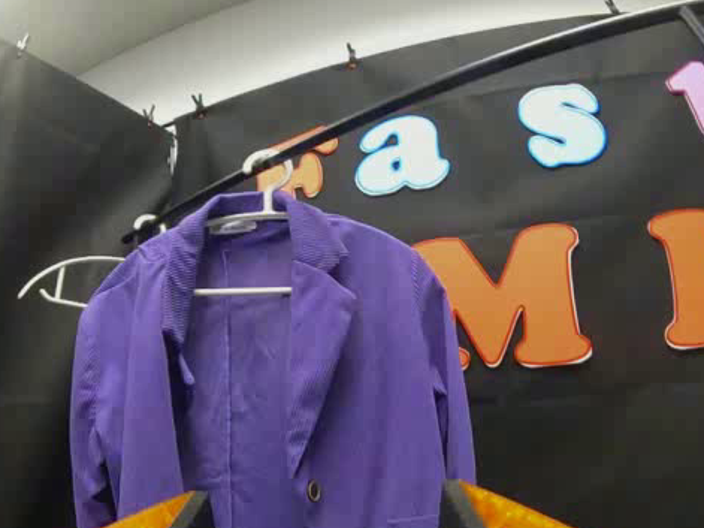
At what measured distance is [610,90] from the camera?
39.65 inches

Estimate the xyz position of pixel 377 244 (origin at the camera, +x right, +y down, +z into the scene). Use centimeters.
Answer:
(3.2, -2.7, 58.9)

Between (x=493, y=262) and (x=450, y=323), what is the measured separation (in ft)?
1.670

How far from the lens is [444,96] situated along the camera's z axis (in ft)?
3.956

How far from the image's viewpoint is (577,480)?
835 mm

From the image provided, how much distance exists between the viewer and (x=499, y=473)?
2.987 feet

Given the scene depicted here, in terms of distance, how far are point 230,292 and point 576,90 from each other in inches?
39.99

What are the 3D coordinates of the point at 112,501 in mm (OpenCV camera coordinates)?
(-279, 317, 448)

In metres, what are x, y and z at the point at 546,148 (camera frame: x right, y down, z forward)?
(0.467, -0.314, 1.051)

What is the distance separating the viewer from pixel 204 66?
214.6 cm

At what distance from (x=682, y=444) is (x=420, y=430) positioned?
0.695 m

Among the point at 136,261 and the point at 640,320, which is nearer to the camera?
the point at 136,261

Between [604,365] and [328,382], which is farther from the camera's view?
[604,365]

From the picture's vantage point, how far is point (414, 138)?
1213 mm

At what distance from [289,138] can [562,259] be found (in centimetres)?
87.0

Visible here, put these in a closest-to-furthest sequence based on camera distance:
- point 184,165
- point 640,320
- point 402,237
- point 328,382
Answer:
point 328,382
point 640,320
point 402,237
point 184,165

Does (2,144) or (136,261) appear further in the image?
(2,144)

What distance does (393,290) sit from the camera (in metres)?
0.569

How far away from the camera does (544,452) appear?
2.910 ft

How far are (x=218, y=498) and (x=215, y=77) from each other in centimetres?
213.7

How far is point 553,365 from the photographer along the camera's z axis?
0.935 m

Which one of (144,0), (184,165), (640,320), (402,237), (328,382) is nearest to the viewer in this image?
(328,382)

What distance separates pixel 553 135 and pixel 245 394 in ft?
3.133
